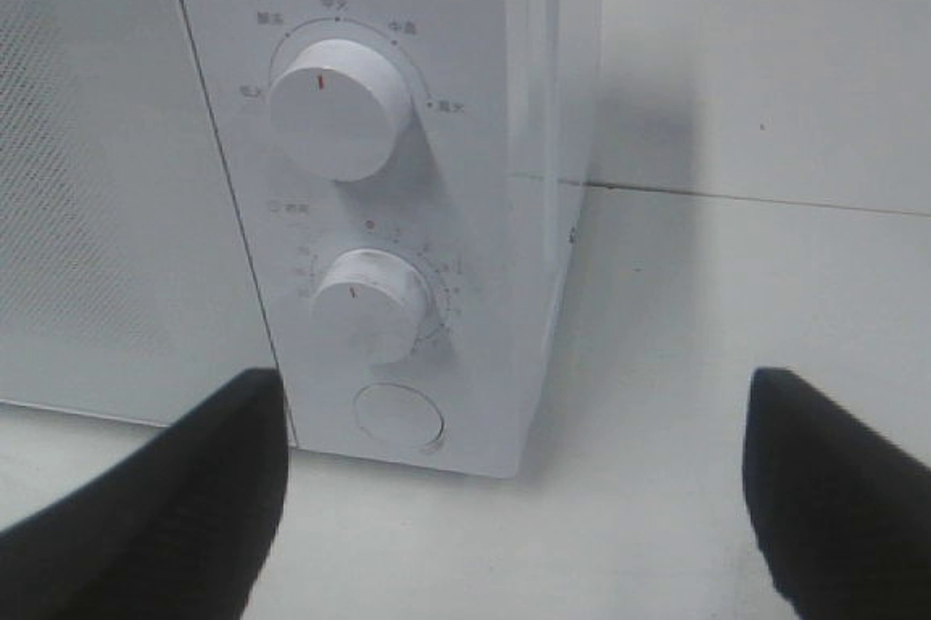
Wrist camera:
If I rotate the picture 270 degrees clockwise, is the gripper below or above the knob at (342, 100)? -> above
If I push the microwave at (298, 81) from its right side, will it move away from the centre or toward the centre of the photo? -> away from the centre
